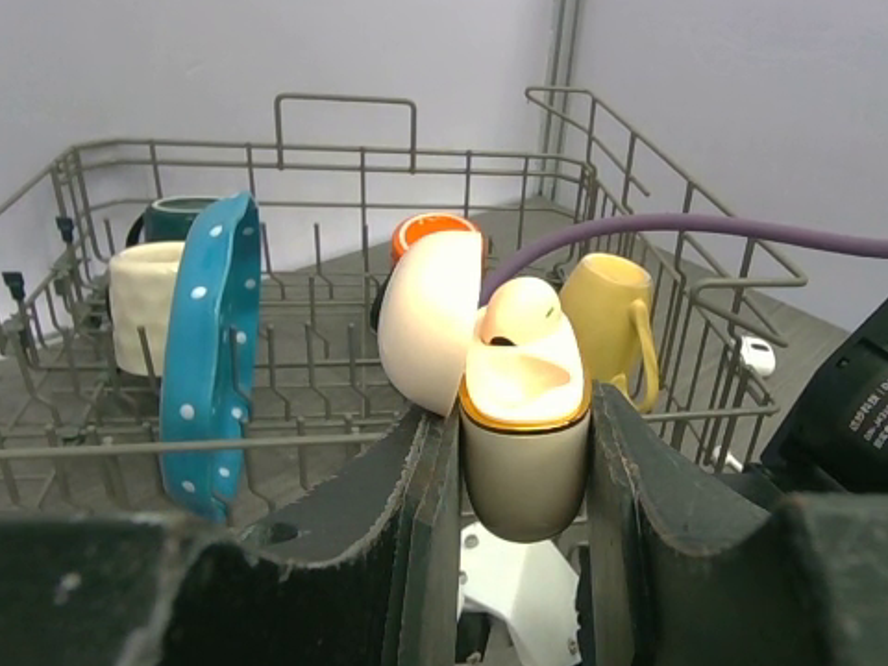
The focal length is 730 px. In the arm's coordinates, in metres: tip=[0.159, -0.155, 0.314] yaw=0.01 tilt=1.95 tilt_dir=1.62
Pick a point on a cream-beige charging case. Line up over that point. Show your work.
Cream-beige charging case: at (526, 478)
Spot straight below the gripper: (525, 394)
Error right in the image: about 0.000 m
Error up in the image: about -0.034 m
Image right, in the arm's axes = (cos(yaw), sin(yaw)) = (cos(0.01), sin(0.01)) = (1.000, 0.010)
Image up, in the arm's axes = (-sin(yaw), cos(yaw)) = (-0.010, 1.000)
Move = error right * image right + error up * image up = 0.000 * (1.000, 0.010) + (-0.034) * (-0.010, 1.000) = (0.000, -0.034) m
New position = tip + move = (0.159, -0.155) + (0.000, -0.034) = (0.159, -0.189) m
Length of the move = sqrt(0.000^2 + (-0.034)^2) = 0.034 m
Lined up before the move (within 0.02 m)? 0.034 >= 0.02, so no
